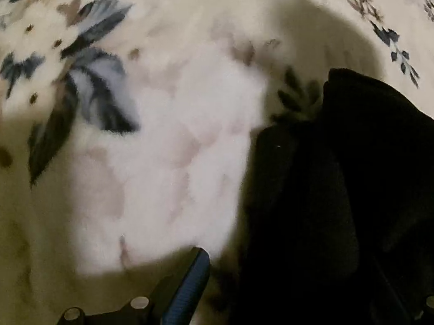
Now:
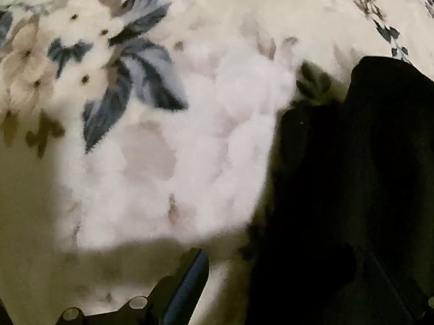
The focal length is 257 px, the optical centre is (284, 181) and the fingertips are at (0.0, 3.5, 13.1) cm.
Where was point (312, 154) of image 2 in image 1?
[295, 182]
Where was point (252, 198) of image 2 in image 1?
[220, 240]
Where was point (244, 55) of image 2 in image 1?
[212, 63]
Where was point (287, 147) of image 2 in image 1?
[262, 175]
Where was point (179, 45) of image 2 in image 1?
[135, 53]
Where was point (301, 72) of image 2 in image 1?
[285, 80]
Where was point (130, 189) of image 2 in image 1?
[77, 230]
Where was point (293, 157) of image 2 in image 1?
[270, 190]
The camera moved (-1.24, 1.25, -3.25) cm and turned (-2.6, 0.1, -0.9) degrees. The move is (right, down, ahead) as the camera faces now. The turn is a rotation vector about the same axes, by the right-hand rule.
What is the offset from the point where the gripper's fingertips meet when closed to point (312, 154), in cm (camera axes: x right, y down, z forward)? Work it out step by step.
Match in image 1: (295, 182)
Lens distortion: small
With the camera's turn undone = (295, 182) rotated by (2.6, -0.1, 0.9) degrees = (295, 171)
Parallax in x = 295 − 312 = -17 px
Pixels from centre = 295 − 284 = 11 px
Depth = (focal length × move right − pixels from centre × move ahead) ÷ parallax = (257 × (-1.24) − 11 × (-3.25)) ÷ (-17) = (-318.68 − (-35.75)) ÷ (-17) = -282.93 ÷ (-17) = 16.6 cm
Right of the camera = (x − centre x) × depth ÷ focal length = (312 − 284) × 16.6 ÷ 257 = 1.8 cm
Down from the camera = (y − centre y) × depth ÷ focal length = (154 − 181) × 16.6 ÷ 257 = -1.7 cm
Offset = (right, down, depth) − fingertips = (1.8, -1.7, 16.6) − (0.0, 3.5, 13.1) = (1.8, -5.2, 3.5) cm
Between the fingers? no
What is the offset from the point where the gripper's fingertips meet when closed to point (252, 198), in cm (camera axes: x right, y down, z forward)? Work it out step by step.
Match in image 1: (220, 240)
Lens distortion: small
With the camera's turn undone = (220, 240) rotated by (2.6, -0.1, 0.9) degrees = (219, 227)
Parallax in x = 219 − 252 = -33 px
Pixels from centre = 219 − 284 = -65 px
Depth = (focal length × move right − pixels from centre × move ahead) ÷ parallax = (257 × (-1.24) − (-65) × (-3.25)) ÷ (-33) = (-318.68 − 211.25) ÷ (-33) = -529.93 ÷ (-33) = 16.1 cm
Right of the camera = (x − centre x) × depth ÷ focal length = (252 − 284) × 16.1 ÷ 257 = -2.0 cm
Down from the camera = (y − centre y) × depth ÷ focal length = (198 − 181) × 16.1 ÷ 257 = 1.1 cm
Offset = (right, down, depth) − fingertips = (-2.0, 1.1, 16.1) − (0.0, 3.5, 13.1) = (-2.0, -2.4, 3.0) cm
Between the fingers? no
